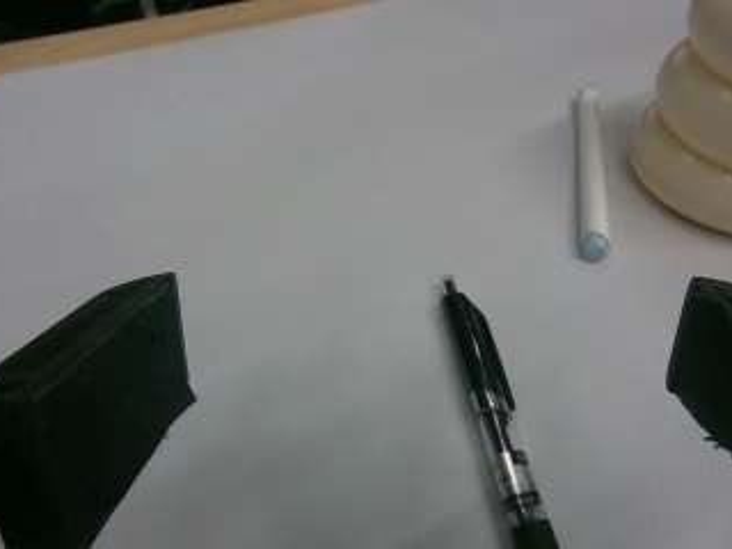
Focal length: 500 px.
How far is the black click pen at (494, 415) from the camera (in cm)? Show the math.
Real span ≈ 1.2 cm
Edge pixels: (479, 420), (514, 409)
Span in pixels = √((514 - 479)² + (420 - 409)²) = 37 px
Distance = focal length × real span / span in pixels = 500 × 1.2 / 37 = 16.2 cm
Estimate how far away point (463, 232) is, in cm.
23.5
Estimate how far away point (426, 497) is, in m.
0.156
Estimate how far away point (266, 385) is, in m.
0.180
